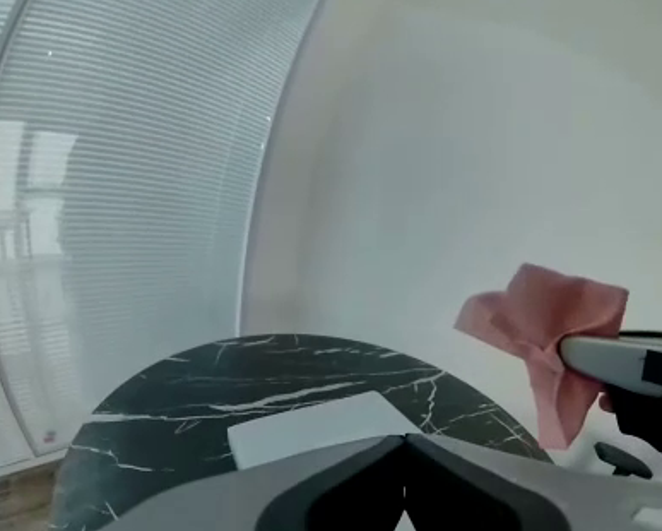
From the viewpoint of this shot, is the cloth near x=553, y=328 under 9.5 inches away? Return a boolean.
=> True
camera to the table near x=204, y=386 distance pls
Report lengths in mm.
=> About 442 millimetres from the camera.
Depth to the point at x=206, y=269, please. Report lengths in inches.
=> I'd say 45.7 inches.
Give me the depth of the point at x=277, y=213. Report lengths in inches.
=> Around 51.1 inches.
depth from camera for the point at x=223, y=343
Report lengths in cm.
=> 60.1 centimetres, roughly.
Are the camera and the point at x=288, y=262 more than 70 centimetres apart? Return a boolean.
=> True
